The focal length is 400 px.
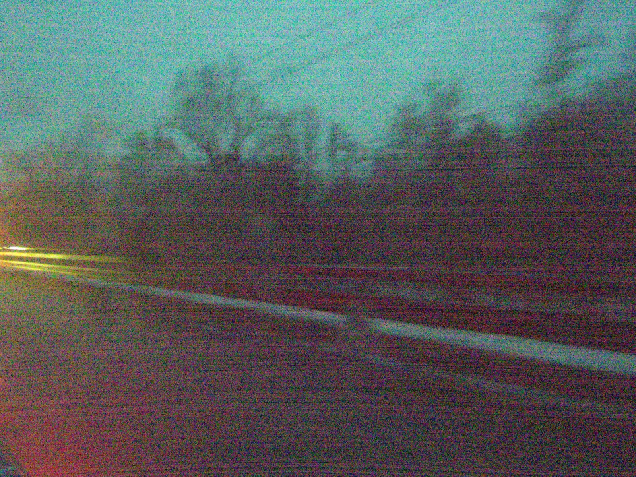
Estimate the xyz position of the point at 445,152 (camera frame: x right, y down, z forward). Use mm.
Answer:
(10429, -6952, 33604)

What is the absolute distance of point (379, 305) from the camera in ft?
61.9

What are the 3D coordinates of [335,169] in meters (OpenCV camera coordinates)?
(2.17, -8.51, 50.25)

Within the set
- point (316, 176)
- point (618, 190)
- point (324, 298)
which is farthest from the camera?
point (316, 176)

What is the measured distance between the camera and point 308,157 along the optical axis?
5005 cm

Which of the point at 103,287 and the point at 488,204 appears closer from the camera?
the point at 103,287

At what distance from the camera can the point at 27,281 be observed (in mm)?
14581

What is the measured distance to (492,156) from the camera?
143 feet

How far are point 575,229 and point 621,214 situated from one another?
2489 millimetres

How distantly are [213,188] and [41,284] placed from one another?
2928 centimetres

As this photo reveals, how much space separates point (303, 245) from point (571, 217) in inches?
1053

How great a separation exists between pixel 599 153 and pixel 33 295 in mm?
36860

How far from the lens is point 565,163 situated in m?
27.6

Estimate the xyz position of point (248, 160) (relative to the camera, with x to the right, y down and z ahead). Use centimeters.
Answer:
(-809, -874, 4519)

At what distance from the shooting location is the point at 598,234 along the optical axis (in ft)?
86.3

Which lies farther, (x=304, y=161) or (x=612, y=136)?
(x=304, y=161)

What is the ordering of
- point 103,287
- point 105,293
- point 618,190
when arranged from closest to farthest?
point 105,293, point 103,287, point 618,190

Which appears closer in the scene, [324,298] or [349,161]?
[324,298]

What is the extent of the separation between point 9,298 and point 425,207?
2458cm

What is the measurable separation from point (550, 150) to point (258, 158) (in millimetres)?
26528

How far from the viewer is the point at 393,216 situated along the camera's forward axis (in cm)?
2528

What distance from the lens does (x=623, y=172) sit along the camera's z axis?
30662 millimetres

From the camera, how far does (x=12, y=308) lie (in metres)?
8.91
